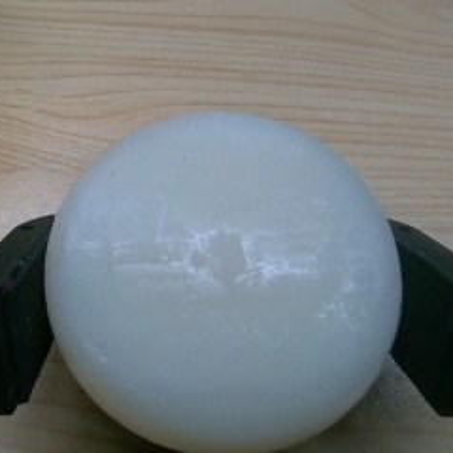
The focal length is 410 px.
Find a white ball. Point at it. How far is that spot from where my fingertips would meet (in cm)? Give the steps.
Where the fingertips would meet: pixel (207, 250), depth ≈ 11.2 cm
White ball: pixel (223, 270), depth ≈ 6.2 cm
Ahead = object depth - fingertip depth = 6.2 - 11.2 = -5.0 cm
Right of the fingertips ≈ -0.1 cm
Down from the fingertips ≈ 0.0 cm
Total distance = sqrt(ahead^2 + right^2 + down^2) = sqrt((-5.0)^2 + (-0.1)^2 + 0.0^2) = 5.0 cm
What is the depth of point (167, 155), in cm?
7.1
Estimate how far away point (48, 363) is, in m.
0.086
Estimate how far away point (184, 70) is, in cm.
14.2
